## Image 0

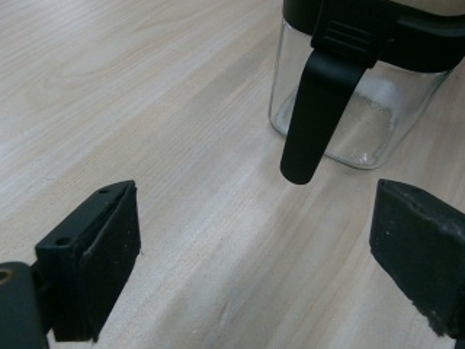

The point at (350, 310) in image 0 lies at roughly 13.2 cm from the camera.
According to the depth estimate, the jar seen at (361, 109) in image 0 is 14.1 cm from the camera.
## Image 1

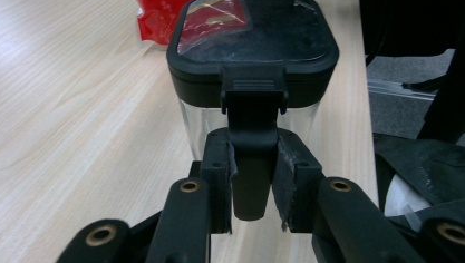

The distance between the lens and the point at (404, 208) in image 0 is 8.4 cm.
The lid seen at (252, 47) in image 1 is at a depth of 9.0 cm.
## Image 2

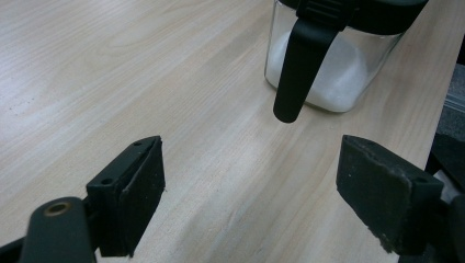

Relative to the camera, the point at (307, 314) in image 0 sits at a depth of 13.0 cm.
